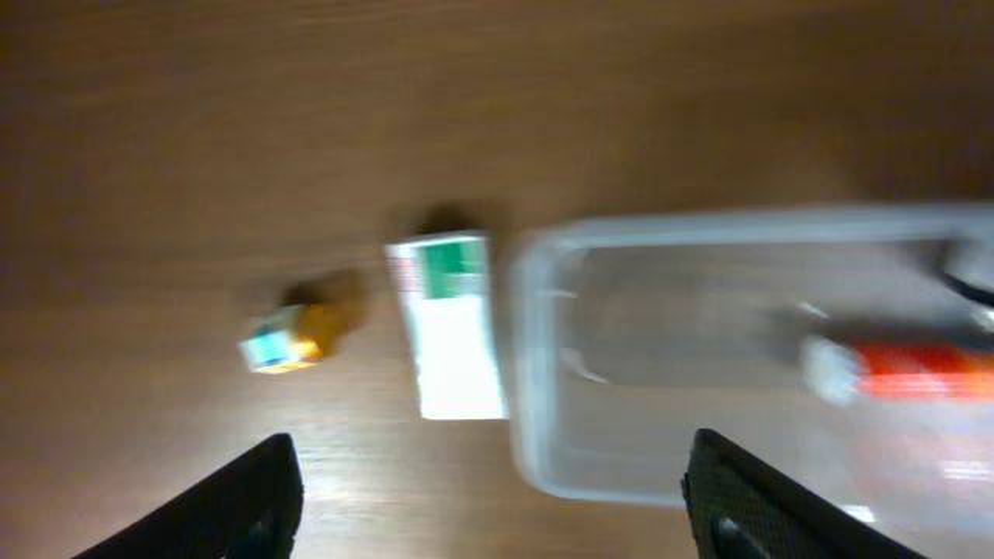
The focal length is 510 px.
Prompt: If the container at pixel (671, 305) swapped spots with whatever lies at the centre of the frame, would the container at pixel (671, 305) head left or right?
Response: left

Prompt: Which way should I slide the crop box to centre the container at pixel (671, 305), right or left?
Response: right

